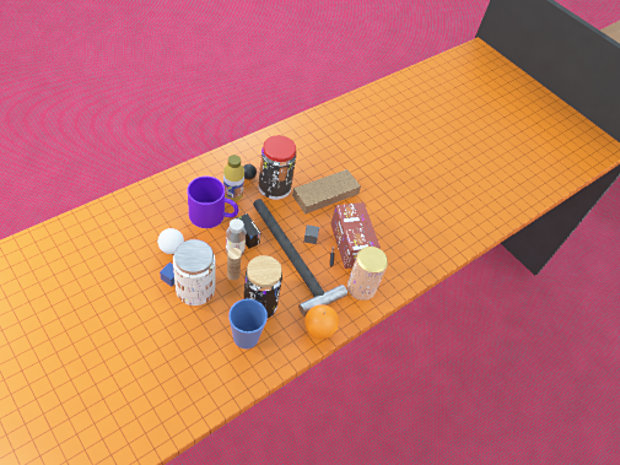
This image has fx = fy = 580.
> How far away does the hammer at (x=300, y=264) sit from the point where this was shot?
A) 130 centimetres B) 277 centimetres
A) 130 centimetres
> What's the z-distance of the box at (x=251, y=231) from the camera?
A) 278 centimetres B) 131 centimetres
B) 131 centimetres
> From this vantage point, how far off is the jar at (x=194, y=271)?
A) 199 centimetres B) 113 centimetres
B) 113 centimetres
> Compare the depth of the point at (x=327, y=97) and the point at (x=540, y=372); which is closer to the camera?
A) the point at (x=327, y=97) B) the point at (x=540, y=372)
B) the point at (x=540, y=372)
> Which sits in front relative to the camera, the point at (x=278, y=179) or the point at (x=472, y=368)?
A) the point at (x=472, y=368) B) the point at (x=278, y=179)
B) the point at (x=278, y=179)
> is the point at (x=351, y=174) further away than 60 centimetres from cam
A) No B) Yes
B) Yes
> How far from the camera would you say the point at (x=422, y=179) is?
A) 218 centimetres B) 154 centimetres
B) 154 centimetres
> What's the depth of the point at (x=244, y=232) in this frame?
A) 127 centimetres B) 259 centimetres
A) 127 centimetres
